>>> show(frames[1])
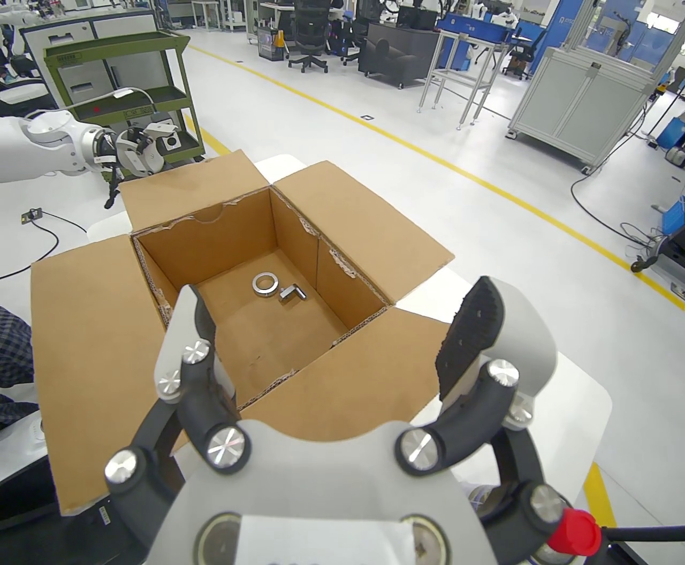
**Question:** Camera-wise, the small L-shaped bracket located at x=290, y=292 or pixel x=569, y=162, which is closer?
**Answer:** the small L-shaped bracket located at x=290, y=292

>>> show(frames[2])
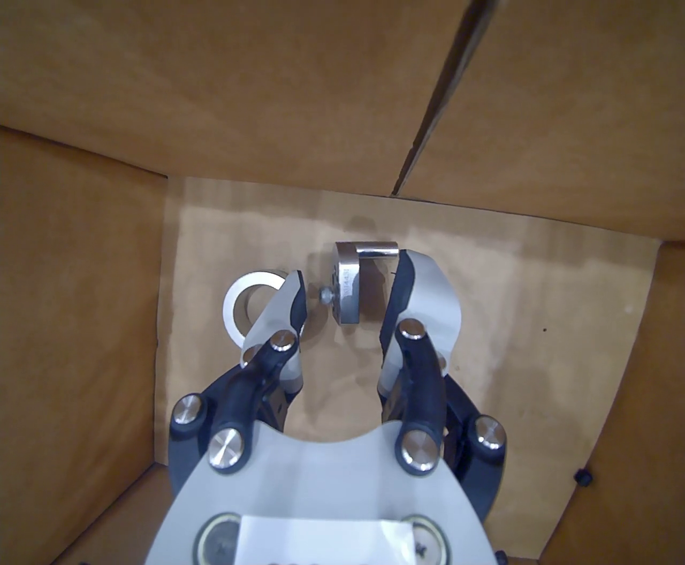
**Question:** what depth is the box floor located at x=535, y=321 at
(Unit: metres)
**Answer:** approx. 0.135 m

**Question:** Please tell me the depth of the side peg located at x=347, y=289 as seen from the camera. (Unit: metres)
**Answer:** approx. 0.122 m

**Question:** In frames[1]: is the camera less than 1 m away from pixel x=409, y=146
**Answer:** no

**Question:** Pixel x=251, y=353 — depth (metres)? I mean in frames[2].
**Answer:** approx. 0.088 m

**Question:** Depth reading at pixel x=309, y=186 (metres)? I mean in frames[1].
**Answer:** approx. 0.439 m

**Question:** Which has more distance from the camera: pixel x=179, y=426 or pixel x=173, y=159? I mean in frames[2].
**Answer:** pixel x=173, y=159

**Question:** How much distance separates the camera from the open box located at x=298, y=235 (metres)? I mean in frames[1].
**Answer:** approx. 0.436 m

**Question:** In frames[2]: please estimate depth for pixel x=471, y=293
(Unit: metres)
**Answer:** approx. 0.138 m

